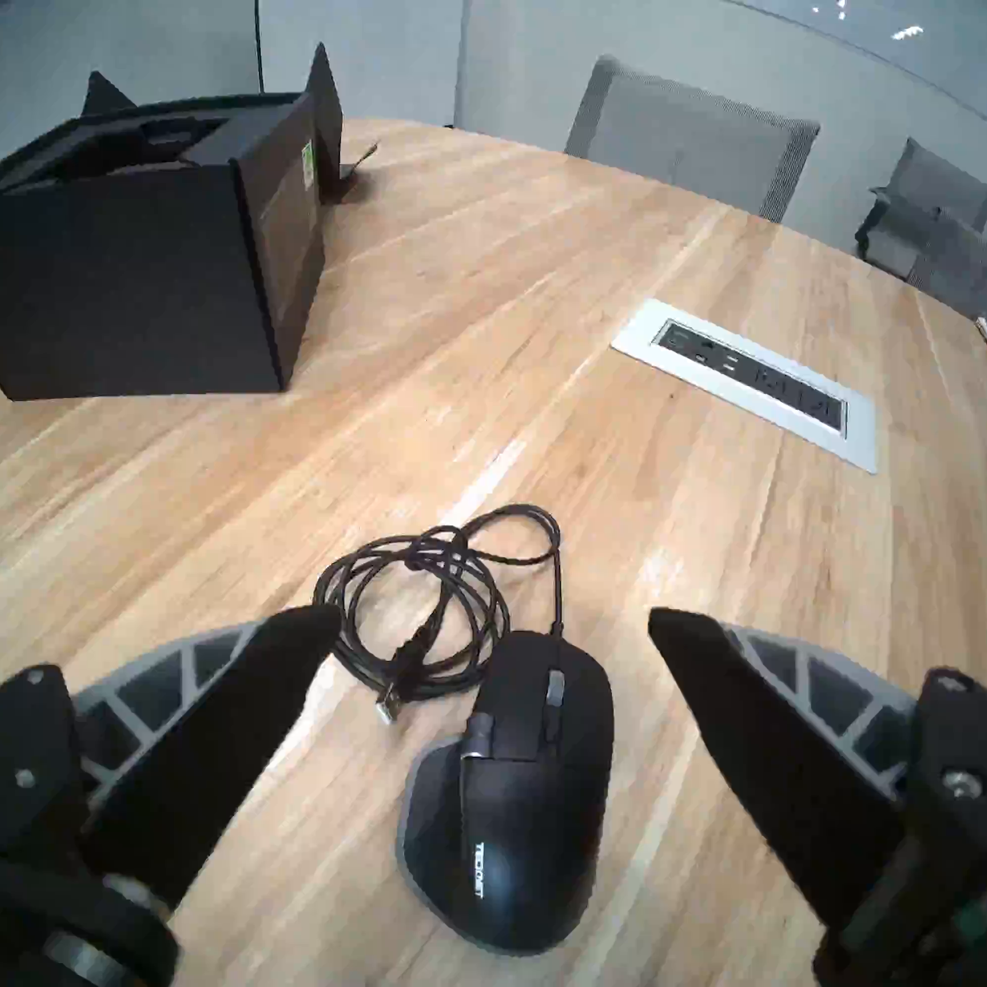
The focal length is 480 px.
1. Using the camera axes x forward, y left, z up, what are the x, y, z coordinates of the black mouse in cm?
15.6, -0.5, -10.9
